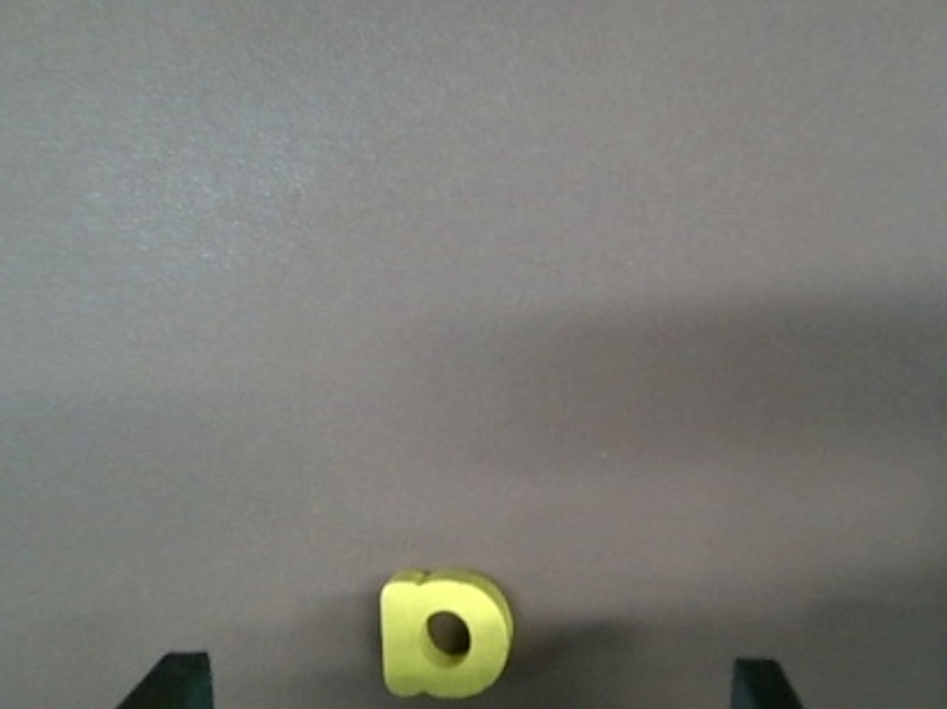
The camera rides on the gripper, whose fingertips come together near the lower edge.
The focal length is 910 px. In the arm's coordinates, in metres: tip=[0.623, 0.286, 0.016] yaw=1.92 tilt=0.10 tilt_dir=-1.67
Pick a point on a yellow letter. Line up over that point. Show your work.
Yellow letter: pixel (418, 665)
Spot straight below the gripper: (491, 648)
Error right in the picture ~ -0.015 m
Error up in the picture ~ -0.004 m
Picture right, in the arm's axes = (cos(yaw), sin(yaw)) = (cos(1.92), sin(1.92)) = (-0.342, 0.940)
Picture up, in the arm's axes = (-sin(yaw), cos(yaw)) = (-0.940, -0.342)
Move = error right * picture right + error up * picture up = -0.015 * (-0.342, 0.940) + (-0.004) * (-0.940, -0.342) = (0.009, -0.013) m
New position = tip + move = (0.623, 0.286) + (0.009, -0.013) = (0.632, 0.273) m
Distance to move = sqrt(0.009**2 + (-0.013)**2) = 0.016 m
Lined up already (within 0.02 m)? 0.016 < 0.02, so yes
